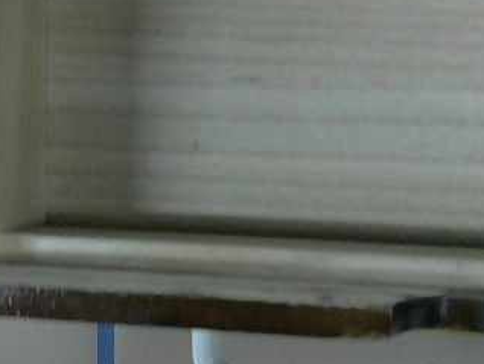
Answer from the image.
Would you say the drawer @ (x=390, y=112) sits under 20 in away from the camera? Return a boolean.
true
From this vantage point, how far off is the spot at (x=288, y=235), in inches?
That's 10.2 in.
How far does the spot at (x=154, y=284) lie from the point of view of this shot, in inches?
Maybe 8.4 in.
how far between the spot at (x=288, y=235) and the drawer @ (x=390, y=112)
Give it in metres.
Approximately 0.058 m.
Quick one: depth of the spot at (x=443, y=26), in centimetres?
About 25.3 cm.
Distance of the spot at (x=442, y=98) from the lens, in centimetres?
It's about 25.2 cm away.
